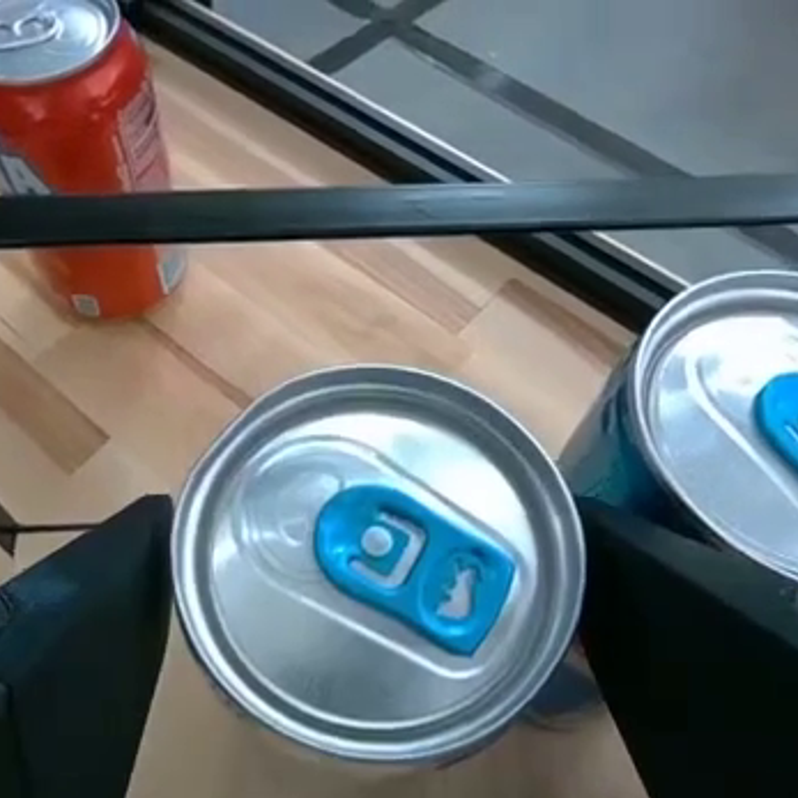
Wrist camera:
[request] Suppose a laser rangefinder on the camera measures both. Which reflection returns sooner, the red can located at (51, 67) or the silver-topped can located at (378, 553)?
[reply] the silver-topped can
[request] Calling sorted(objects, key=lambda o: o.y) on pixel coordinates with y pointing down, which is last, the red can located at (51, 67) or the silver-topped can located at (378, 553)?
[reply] the silver-topped can
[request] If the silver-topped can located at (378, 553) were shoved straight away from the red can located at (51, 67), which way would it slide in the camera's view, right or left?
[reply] right
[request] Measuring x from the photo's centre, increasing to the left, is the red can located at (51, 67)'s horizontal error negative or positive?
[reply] positive
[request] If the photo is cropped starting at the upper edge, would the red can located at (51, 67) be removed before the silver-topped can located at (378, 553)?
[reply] yes
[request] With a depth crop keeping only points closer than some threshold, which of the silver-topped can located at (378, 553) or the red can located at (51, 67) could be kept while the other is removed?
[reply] the silver-topped can
